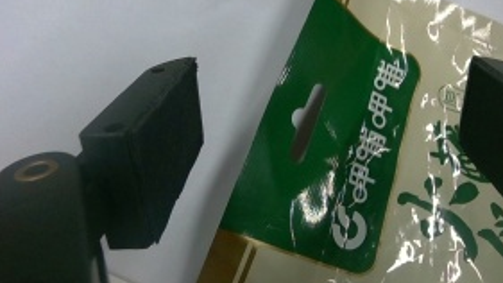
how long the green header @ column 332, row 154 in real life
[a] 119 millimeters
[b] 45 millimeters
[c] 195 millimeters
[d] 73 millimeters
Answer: [d]
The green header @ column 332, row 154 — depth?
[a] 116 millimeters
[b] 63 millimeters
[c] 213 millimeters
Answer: [a]
